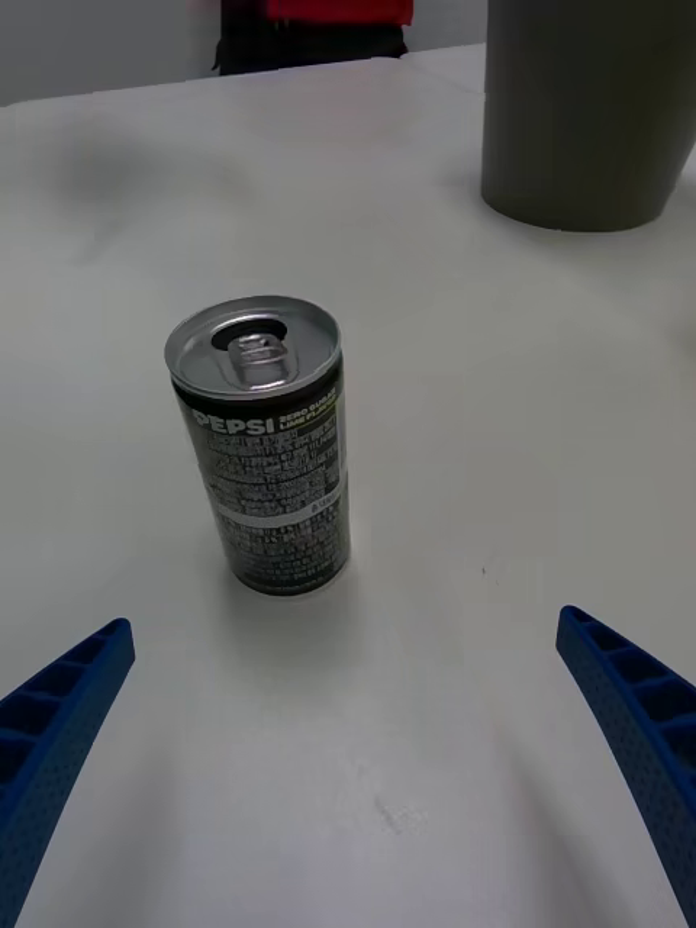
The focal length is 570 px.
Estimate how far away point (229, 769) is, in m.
0.174
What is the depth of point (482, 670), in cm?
19.7
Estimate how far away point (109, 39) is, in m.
1.113
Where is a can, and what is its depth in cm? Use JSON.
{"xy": [267, 442], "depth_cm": 16.3}
